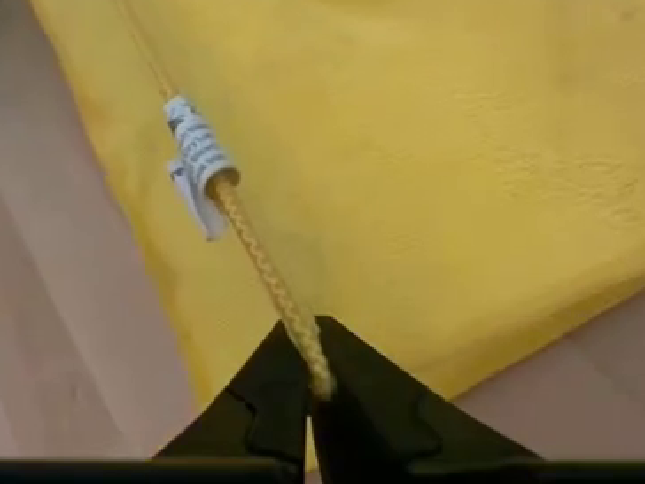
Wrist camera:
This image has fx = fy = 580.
Is the gap between the camera and point (520, 62) smaller than 40 cm?
Yes.
Estimate the distance from the camera to point (544, 192). Answer in centimetres.
The depth is 17.5 cm.
Find which of point (514, 360) and point (110, 240) lies farther from the camera.
The farther one is point (110, 240).
How far away does point (396, 149) sit from the point where this was shot? Answer in centimetres.
19.1 cm, roughly.
From this vantage point, how far off is point (401, 307)? Answer in centimetres.
Somewhere near 17.6 cm.
what's the real distance point (401, 307) to point (481, 179)
Answer in centimetres.
Estimated: 4.6 cm.
